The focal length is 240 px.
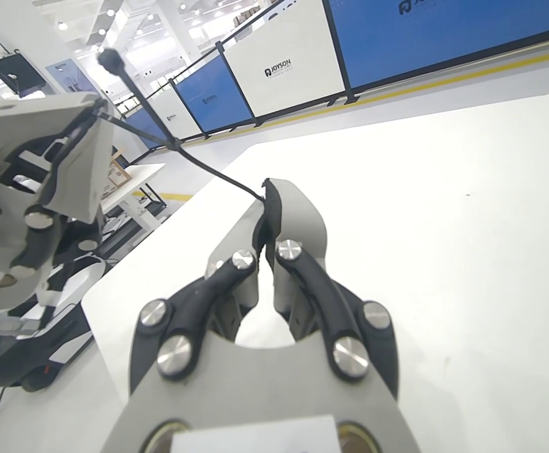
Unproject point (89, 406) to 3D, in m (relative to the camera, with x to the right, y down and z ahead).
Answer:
(-0.897, 0.861, 1.177)

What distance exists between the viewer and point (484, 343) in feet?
0.57

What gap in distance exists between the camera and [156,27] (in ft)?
15.45

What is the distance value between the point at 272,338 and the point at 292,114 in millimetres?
2847

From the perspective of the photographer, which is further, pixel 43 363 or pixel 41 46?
pixel 41 46

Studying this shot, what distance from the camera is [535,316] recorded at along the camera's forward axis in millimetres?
171

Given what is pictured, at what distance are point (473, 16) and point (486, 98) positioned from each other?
673 mm

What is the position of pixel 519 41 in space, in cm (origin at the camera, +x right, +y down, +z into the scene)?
(167.6, -126.3, 144.0)

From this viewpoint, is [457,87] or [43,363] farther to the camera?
[457,87]

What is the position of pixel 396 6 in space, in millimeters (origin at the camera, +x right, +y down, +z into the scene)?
(931, -1673, 1561)

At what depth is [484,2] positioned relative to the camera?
136.7 centimetres

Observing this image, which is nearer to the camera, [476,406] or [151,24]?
[476,406]

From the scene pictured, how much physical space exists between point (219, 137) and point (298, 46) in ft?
5.39

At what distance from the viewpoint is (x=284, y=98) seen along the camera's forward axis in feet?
8.39

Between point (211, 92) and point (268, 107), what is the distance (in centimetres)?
89.9

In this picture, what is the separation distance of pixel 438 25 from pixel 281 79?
141.3 cm

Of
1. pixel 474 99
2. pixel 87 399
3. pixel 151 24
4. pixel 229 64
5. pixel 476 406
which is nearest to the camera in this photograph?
pixel 476 406

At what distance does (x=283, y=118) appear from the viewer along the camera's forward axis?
2.64 m

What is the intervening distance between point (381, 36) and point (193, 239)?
91.37 inches

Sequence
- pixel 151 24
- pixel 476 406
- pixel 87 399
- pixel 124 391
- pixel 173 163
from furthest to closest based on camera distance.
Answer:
pixel 151 24 → pixel 173 163 → pixel 87 399 → pixel 124 391 → pixel 476 406

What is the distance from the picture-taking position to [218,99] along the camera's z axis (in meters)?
2.99

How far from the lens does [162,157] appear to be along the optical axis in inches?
156.29

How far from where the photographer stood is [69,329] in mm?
1333
